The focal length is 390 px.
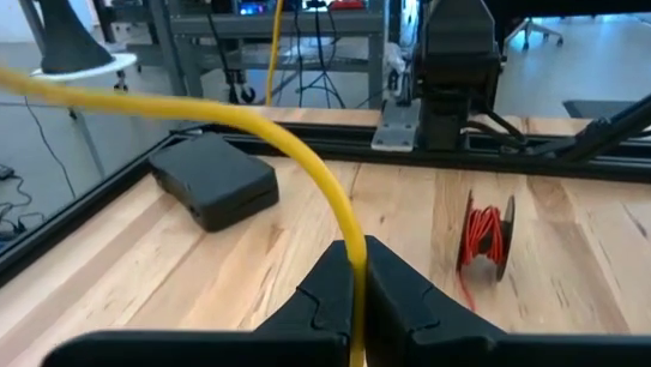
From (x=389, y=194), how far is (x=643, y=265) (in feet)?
0.741

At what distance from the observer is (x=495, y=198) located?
40.9cm

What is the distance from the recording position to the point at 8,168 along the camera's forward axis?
7.204ft

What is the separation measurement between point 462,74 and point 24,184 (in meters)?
2.423

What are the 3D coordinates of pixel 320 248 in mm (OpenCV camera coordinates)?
(-5, 60, 357)

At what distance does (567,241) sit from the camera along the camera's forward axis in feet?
1.136

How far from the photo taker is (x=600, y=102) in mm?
2568

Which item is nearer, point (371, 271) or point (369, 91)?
point (371, 271)

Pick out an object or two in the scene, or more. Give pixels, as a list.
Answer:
- long yellow cable (293,151)

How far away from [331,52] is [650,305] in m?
2.011

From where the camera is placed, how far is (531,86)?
9.657 ft

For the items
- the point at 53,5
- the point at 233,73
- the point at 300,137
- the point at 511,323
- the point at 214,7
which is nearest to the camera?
the point at 511,323

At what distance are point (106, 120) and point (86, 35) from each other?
150.1 centimetres

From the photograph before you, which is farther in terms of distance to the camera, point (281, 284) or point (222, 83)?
point (222, 83)

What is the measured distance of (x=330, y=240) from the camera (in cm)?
36.6

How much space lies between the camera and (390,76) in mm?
2109

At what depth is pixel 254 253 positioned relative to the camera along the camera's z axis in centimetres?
35.6

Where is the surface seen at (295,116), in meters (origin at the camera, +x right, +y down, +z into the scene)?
(-0.049, -0.109, 0.637)
